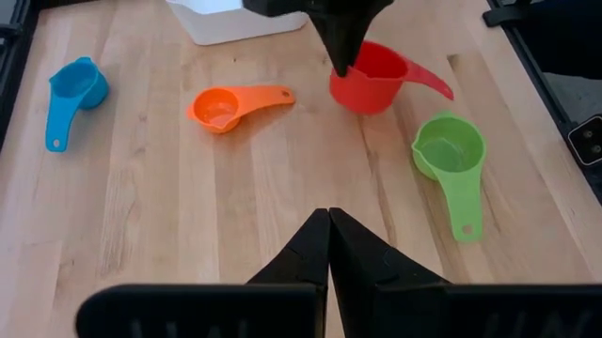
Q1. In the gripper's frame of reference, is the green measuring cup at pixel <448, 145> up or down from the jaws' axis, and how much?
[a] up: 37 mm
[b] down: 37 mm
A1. b

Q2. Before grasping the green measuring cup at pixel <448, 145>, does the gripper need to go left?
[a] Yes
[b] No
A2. b

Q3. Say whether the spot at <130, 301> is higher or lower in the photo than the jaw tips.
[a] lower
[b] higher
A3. a

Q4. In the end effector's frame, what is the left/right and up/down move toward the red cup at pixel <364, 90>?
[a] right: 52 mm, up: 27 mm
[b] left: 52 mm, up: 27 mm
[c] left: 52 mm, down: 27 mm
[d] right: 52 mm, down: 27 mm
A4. a

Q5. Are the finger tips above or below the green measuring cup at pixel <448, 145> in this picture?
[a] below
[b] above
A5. a

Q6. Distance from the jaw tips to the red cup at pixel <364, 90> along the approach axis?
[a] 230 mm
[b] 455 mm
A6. a

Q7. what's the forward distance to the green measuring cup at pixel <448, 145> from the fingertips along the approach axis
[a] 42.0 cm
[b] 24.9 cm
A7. b

